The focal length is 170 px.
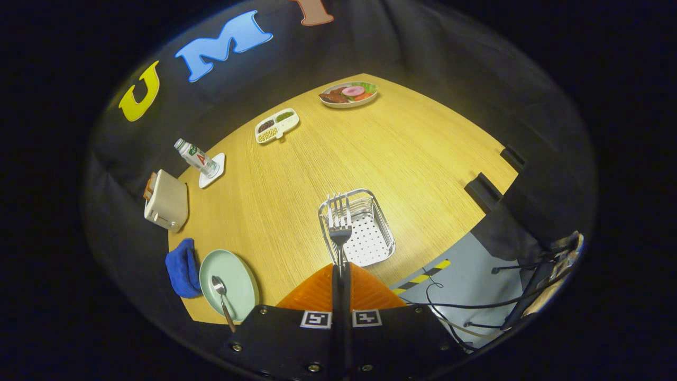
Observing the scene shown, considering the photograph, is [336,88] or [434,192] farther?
[336,88]

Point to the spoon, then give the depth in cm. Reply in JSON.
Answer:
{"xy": [222, 291], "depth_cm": 26.3}

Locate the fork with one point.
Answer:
(339,225)

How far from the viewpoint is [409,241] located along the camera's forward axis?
0.823ft

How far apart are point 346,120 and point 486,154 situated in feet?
1.302

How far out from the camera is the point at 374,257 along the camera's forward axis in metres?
0.250

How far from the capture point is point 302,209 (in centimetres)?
33.6

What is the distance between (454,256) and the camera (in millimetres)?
882

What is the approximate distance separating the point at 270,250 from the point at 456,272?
1.087 meters

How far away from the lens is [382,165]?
1.126ft

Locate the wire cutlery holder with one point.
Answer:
(383, 233)

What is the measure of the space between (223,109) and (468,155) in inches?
34.81

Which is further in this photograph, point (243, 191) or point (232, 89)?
point (232, 89)

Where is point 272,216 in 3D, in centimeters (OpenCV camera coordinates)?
(-15.1, 4.7, 34.7)

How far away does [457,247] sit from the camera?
908 mm

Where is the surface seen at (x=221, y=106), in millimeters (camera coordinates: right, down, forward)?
(-514, -442, 499)

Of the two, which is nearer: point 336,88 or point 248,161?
point 248,161

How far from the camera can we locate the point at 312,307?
76 millimetres

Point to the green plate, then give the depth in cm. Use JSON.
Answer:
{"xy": [240, 275], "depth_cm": 28.0}

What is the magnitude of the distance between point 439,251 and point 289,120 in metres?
0.590

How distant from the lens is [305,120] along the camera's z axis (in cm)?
51.9
